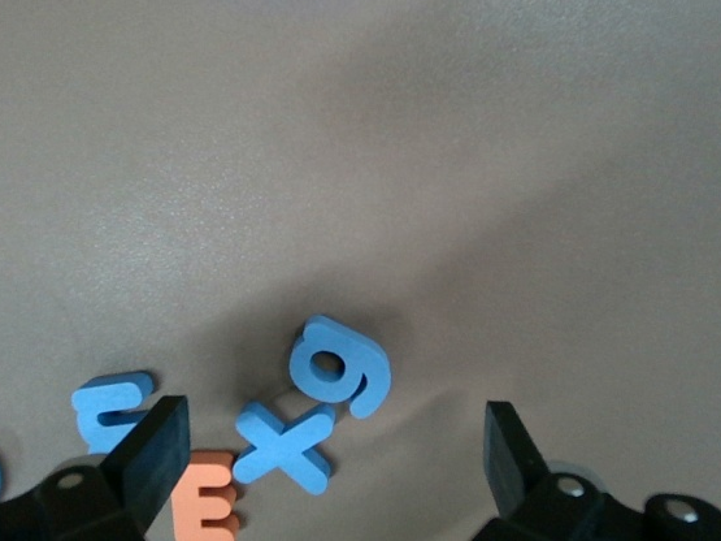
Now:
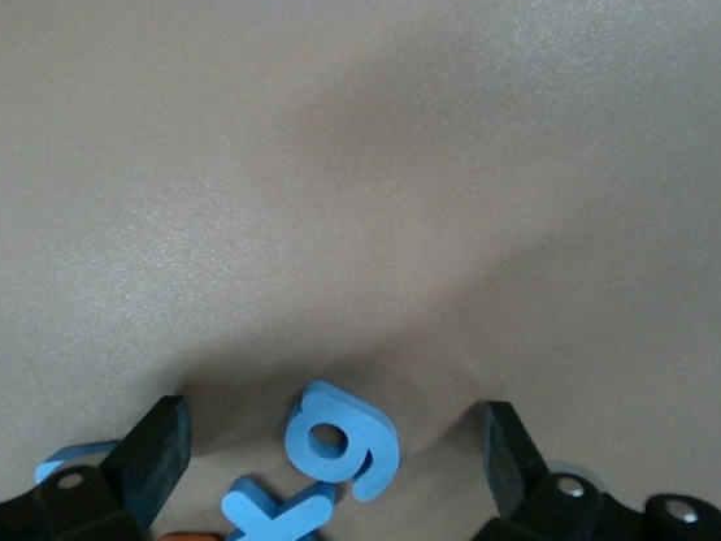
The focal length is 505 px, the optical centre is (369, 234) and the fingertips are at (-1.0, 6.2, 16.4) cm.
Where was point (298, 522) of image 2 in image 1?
[303, 437]
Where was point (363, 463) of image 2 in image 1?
[358, 386]
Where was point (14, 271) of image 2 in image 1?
[43, 221]
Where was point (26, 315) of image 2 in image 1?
[55, 261]
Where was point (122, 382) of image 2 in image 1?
[143, 319]
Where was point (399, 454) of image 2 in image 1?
[391, 378]
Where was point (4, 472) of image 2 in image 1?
[44, 400]
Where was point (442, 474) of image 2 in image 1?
[430, 396]
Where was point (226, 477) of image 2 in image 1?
[239, 400]
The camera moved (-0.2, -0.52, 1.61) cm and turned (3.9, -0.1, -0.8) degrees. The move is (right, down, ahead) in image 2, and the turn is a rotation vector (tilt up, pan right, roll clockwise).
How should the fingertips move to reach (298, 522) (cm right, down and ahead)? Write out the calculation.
Match in image 1: (303, 437)
Lens distortion: small
Corrected for the turn = (303, 437) rotated by (-3.9, 0.1, 0.8) degrees = (299, 477)
Disparity in y = 477 - 522 = -45 px
Pixels from centre = 477 - 234 = 243 px
Depth = (focal length * move down - pixels from centre * move ahead) / disparity = (505 * (-0.52) - 243 * 1.61) / (-45) = (-262.6 - 391.23) / (-45) = -653.83 / (-45) = 14.5 cm
Right of the camera = (x - centre x) * depth / focal length = (298 - 369) * 14.5 / 505 = -2.0 cm
Down from the camera = (y - centre y) * depth / focal length = (522 - 234) * 14.5 / 505 = 8.3 cm
Offset = (right, down, depth) - fingertips = (-2.0, 8.3, 14.5) - (-1.0, 6.2, 16.4) = (-1.0, 2.1, -1.9) cm
Between the fingers? no
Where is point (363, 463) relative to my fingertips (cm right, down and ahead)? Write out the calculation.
Match in image 1: (358, 386)
Lens distortion: small
Corrected for the turn = (358, 386) rotated by (-3.9, 0.1, 0.8) degrees = (356, 424)
Disparity in y = 424 - 463 = -39 px
Pixels from centre = 424 - 234 = 190 px
Depth = (focal length * move down - pixels from centre * move ahead) / disparity = (505 * (-0.52) - 190 * 1.61) / (-39) = (-262.6 - 305.9) / (-39) = -568.5 / (-39) = 14.6 cm
Right of the camera = (x - centre x) * depth / focal length = (363 - 369) * 14.6 / 505 = -0.2 cm
Down from the camera = (y - centre y) * depth / focal length = (463 - 234) * 14.6 / 505 = 6.6 cm
Offset = (right, down, depth) - fingertips = (-0.2, 6.6, 14.6) - (-1.0, 6.2, 16.4) = (0.8, 0.4, -1.8) cm
Between the fingers? yes
